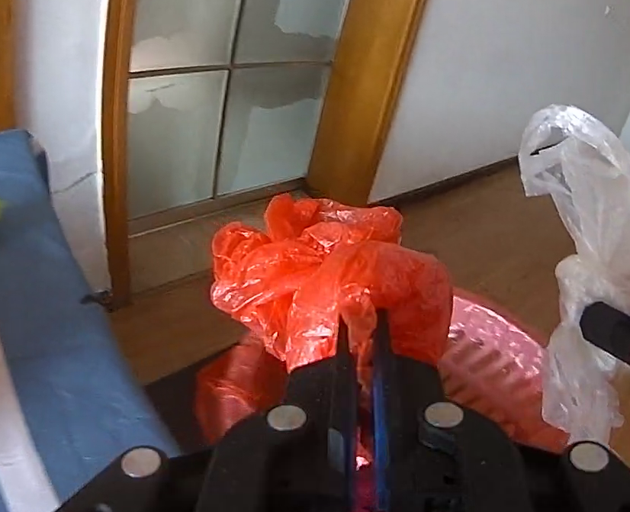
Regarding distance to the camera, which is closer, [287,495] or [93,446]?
[287,495]

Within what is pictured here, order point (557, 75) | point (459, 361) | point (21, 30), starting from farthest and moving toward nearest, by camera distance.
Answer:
point (557, 75) → point (21, 30) → point (459, 361)

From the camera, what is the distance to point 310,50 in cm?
157.5

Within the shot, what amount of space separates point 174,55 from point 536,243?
5.800ft

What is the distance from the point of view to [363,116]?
5.321ft

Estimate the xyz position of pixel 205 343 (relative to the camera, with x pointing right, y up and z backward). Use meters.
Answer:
(-0.301, -0.242, -1.251)

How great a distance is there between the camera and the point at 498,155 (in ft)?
8.189

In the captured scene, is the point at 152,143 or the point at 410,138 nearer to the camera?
the point at 152,143

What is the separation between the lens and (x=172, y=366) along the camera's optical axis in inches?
45.77

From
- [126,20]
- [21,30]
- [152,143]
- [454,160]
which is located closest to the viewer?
[21,30]

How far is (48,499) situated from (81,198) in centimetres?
94.2

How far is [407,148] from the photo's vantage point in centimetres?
181.9

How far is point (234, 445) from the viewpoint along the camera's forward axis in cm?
7.5

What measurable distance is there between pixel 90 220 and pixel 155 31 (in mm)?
557

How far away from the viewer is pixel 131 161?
137.2 centimetres

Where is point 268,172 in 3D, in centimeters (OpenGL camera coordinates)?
(-18.3, 32.3, -181.5)

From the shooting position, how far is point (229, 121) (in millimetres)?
1536

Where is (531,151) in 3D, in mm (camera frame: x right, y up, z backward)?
(102, 48, -201)

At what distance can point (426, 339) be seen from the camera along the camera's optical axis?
0.131 metres

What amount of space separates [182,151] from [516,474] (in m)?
1.540

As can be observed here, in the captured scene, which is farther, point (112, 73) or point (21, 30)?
point (112, 73)

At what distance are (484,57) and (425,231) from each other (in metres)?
0.813

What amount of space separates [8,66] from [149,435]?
80.2cm
